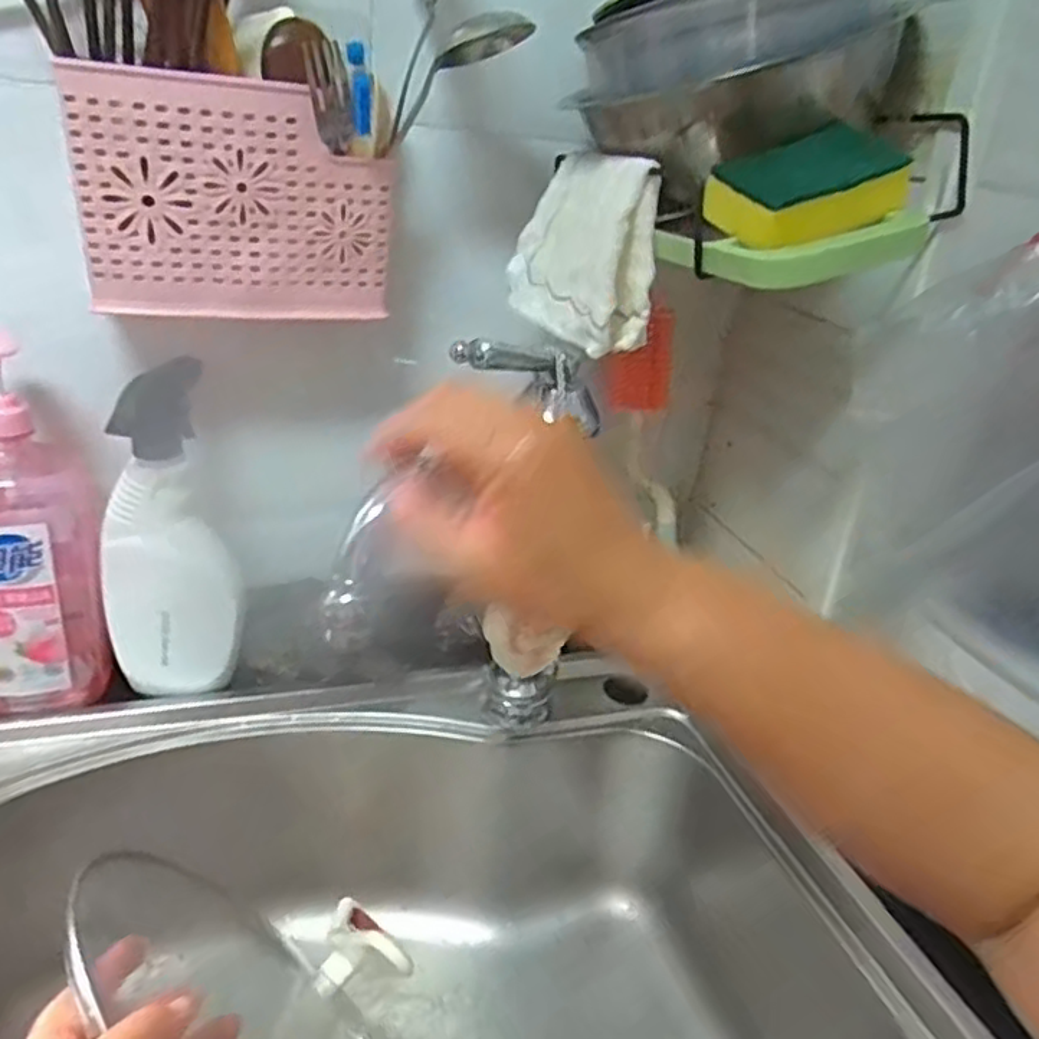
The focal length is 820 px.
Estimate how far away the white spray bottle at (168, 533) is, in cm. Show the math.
Edge pixels: (133, 376), (193, 694)
True span ≈ 22.9 cm
Span in the image = √((193 - 133)² + (694 - 376)²) = 324 px
Depth = focal length × true span / span in the image = 820 × 22.9 / 324 = 58.0 cm
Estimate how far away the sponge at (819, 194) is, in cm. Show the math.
Edge pixels: (707, 222), (908, 155)
True span ≈ 11.6 cm
Span in the image = √((908 - 707)² + (222 - 155)²) = 212 px
Depth = focal length × true span / span in the image = 820 × 11.6 / 212 = 44.9 cm
